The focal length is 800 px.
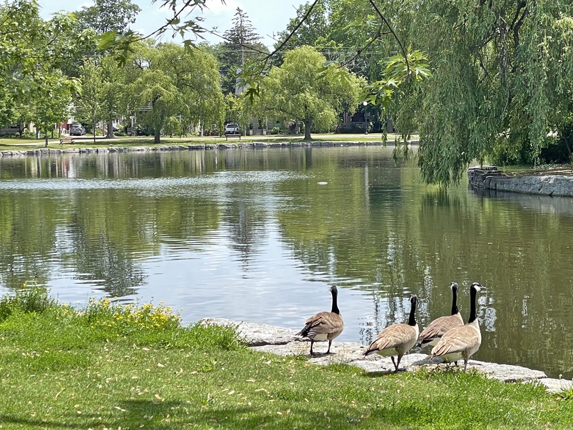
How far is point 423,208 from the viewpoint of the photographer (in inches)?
1119

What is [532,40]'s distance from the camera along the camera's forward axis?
1111 inches

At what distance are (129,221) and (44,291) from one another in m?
14.0

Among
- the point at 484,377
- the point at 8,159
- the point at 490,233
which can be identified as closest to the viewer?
the point at 484,377

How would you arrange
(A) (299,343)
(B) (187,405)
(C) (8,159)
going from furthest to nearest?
(C) (8,159), (A) (299,343), (B) (187,405)

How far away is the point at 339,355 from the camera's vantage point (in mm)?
10512

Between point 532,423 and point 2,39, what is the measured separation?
1130cm

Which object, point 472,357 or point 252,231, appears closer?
point 472,357

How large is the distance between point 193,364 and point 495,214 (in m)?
18.9

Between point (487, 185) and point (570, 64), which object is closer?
point (570, 64)

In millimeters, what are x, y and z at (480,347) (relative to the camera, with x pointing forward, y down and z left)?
(12103, 1993, -2919)

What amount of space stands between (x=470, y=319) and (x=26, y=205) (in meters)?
24.5

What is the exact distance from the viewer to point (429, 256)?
63.1 feet

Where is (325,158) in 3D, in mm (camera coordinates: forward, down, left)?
(62298, -4344, -2994)

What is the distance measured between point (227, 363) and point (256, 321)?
14.0ft

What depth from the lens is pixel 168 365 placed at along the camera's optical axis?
9.16 metres

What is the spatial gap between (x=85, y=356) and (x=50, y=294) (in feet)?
22.4

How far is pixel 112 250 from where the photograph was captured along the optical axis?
20.7m

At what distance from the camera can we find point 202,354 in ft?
32.2

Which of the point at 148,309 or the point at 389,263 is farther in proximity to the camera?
the point at 389,263

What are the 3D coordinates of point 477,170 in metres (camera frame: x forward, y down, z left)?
(36.74, -2.05, -8.71)

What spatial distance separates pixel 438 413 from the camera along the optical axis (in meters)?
7.26

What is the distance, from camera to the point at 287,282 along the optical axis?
16.8 m
